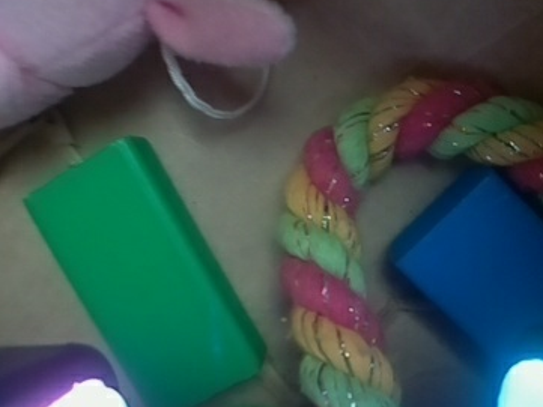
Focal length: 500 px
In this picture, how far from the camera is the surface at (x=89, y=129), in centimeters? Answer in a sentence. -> The estimated depth of the surface at (x=89, y=129) from the camera is 12.9 centimeters.
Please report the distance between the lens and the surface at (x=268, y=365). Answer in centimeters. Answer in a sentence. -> Measured from the camera, the surface at (x=268, y=365) is 12.8 centimeters away.
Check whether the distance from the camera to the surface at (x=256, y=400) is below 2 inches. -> no
